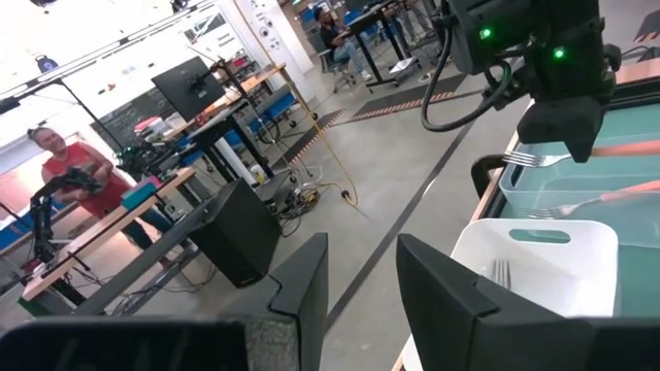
Checking: how far is the surface at (66, 224) from my camera right now? Reply in plain English.
Answer: It's about 10.0 feet away.
Give me the range from the camera to the surface at (526, 282). Reply in plain English.
Answer: It's roughly 1.2 feet from the lens.
camera to the surface at (265, 132) longer than camera to the surface at (186, 175)?
Answer: Yes.
The surface at (395, 64) or the surface at (224, 272), farther from camera? Reply in plain English.
Answer: It would be the surface at (395, 64).
How long would a straight line from the surface at (526, 282) to the surface at (224, 272) be? Reply in plain English.
Answer: That's roughly 7.2 feet.
Is distance camera to the surface at (195, 179) smaller than 4 feet?
Answer: No.
For the log: distance between the surface at (265, 132) and the surface at (66, 224)? Reply in plain English.
Answer: Around 6.8 feet.
What is the distance between the surface at (195, 179) and the surface at (186, 175), measured point to point? Reply in plain English.
Answer: Best guess: 0.6 feet.
